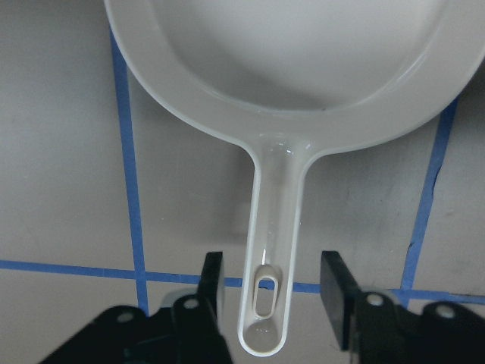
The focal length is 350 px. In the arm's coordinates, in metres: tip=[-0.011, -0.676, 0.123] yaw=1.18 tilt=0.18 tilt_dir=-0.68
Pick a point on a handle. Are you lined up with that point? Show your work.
Handle: at (282, 163)
Spot straight below the gripper: (274, 217)
Offset right in the picture ≈ 0.004 m
Offset up in the picture ≈ 0.028 m
Picture right, in the arm's axes = (cos(yaw), sin(yaw)) = (cos(1.18), sin(1.18)) = (0.381, 0.925)
Picture up, in the arm's axes = (-sin(yaw), cos(yaw)) = (-0.925, 0.381)
Move = offset right × picture right + offset up × picture up = 0.004 × (0.381, 0.925) + 0.028 × (-0.925, 0.381) = (-0.024, 0.014) m
New position = tip + move = (-0.011, -0.676) + (-0.024, 0.014) = (-0.035, -0.662) m
Distance to move = √((-0.024)² + 0.014²) = 0.028 m
Lined up (within 0.02 m)? 0.028 ≥ 0.02, so no
